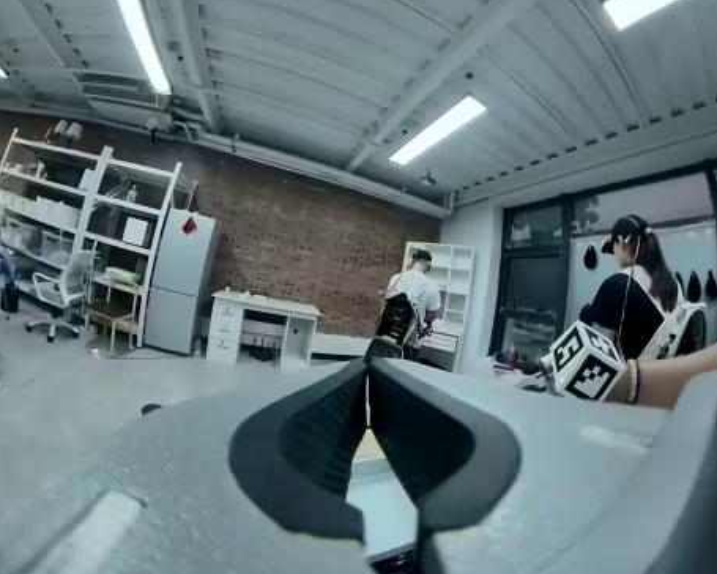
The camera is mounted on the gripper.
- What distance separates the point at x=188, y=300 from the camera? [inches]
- I'd estimate 91 in.
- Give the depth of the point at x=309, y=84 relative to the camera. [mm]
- Roughly 1762 mm from the viewpoint.
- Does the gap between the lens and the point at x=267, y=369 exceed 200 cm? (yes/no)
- Yes
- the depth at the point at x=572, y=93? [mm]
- I'd say 1131 mm.
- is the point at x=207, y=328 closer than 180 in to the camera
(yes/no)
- Yes
